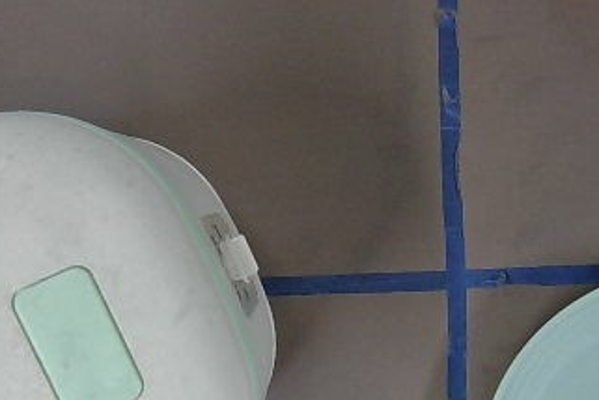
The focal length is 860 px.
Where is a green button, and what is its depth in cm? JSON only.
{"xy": [64, 314], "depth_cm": 26.2}
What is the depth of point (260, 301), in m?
0.384
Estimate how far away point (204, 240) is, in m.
0.301
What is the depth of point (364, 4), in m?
0.433
